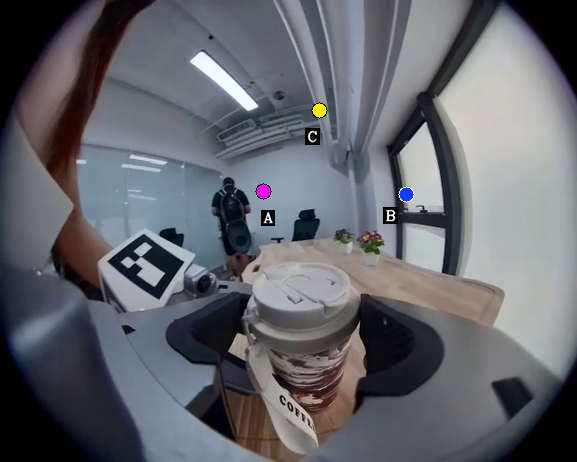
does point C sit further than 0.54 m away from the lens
yes
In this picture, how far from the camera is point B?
Looking through the camera, point B is about 1.32 m away.
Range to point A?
Point A appears at a camera distance of 3.33 m.
